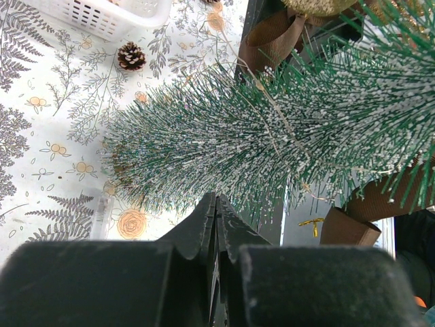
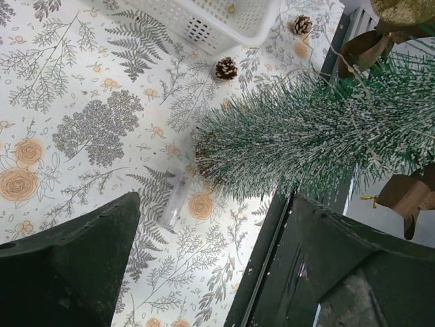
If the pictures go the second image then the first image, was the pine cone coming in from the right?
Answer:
Yes.
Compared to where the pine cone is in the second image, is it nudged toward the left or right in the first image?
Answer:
Left.
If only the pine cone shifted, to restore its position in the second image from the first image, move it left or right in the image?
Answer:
Right.
